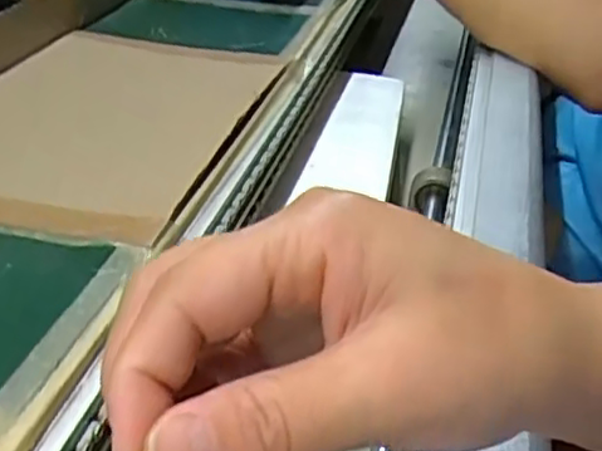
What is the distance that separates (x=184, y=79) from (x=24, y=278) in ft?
0.946

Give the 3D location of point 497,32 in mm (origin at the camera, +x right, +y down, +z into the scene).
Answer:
(164, -162, 650)

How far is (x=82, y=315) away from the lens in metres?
0.339

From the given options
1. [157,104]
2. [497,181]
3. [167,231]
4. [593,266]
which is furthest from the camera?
[593,266]

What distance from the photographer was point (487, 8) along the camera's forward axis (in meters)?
0.663

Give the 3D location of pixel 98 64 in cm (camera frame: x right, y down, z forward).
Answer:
(-16.6, -13.2, 63.6)

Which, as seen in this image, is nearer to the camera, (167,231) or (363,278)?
(363,278)

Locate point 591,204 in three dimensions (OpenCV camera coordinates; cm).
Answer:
(30.8, -2.3, 83.0)

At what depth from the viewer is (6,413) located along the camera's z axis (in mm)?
291

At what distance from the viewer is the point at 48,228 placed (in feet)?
1.324

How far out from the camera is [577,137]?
859 mm

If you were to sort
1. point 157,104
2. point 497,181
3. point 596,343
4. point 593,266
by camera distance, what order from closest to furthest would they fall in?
point 596,343, point 497,181, point 157,104, point 593,266

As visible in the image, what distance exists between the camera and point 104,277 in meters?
0.366

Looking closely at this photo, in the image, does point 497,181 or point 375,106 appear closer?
point 497,181

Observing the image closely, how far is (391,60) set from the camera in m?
0.998

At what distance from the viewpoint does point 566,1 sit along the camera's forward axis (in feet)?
1.994

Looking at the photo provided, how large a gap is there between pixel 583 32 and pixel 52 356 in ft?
1.550

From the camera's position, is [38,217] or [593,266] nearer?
[38,217]

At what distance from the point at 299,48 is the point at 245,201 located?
0.789 feet

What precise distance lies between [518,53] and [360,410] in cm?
53.7

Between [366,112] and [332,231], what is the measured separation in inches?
20.44

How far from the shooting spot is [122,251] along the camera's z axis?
1.262 feet
